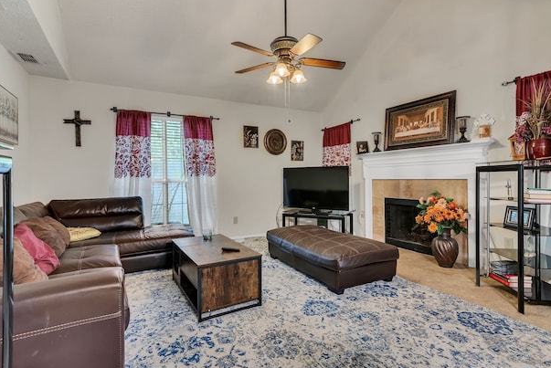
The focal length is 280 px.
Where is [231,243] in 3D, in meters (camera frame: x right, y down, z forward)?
(-0.45, 0.61, 2.94)

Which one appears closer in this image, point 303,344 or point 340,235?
point 303,344

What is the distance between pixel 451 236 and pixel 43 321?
13.4 ft

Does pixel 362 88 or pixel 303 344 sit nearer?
pixel 303 344

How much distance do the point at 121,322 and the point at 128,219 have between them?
2.93 meters

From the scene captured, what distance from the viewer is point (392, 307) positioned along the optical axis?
2.40 metres

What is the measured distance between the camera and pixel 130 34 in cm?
353

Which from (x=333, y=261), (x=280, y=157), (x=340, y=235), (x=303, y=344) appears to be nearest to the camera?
(x=303, y=344)

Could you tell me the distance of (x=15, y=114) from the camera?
3255mm

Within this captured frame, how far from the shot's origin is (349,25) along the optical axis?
4.13 m

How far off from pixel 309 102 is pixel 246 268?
400 cm

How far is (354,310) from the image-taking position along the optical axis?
235 cm

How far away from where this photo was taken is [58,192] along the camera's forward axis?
160 inches

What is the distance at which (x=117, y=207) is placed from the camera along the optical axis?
13.0 ft

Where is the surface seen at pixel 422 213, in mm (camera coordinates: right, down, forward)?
(1898, 377, 3616)

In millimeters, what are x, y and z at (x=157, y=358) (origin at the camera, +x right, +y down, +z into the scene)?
(-733, 1089, 1792)

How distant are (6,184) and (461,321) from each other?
2.80 metres

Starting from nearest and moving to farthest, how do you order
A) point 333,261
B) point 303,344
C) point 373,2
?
point 303,344 < point 333,261 < point 373,2

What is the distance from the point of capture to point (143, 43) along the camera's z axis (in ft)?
12.1

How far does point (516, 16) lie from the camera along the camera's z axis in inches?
117

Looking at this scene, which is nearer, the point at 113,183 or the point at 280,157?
the point at 113,183

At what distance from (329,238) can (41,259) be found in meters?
2.50

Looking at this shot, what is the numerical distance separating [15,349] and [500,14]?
15.5 ft
